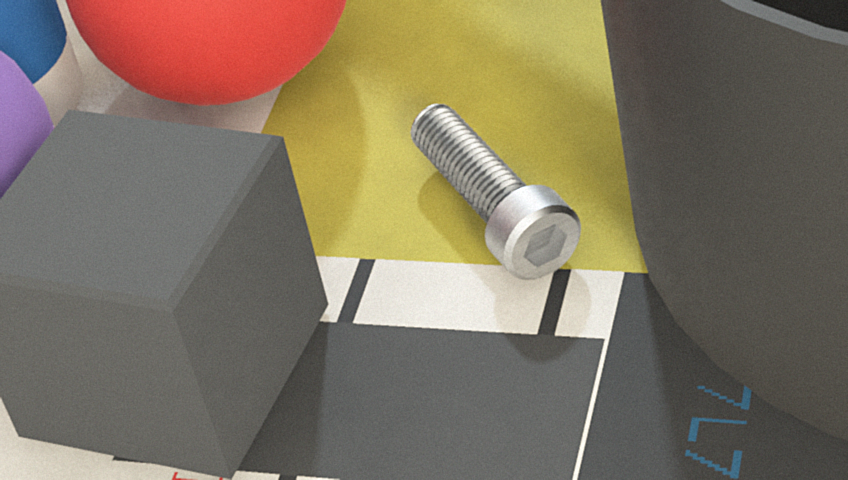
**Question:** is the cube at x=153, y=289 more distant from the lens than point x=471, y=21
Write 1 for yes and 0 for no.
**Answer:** 0

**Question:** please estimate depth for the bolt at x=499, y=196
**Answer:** About 39.8 centimeters from the camera.

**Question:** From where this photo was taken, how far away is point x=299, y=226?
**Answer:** 38.2 centimeters.

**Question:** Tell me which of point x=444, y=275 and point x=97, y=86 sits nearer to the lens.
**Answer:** I'd say point x=444, y=275.

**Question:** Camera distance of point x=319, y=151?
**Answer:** Somewhere near 44.1 centimeters.

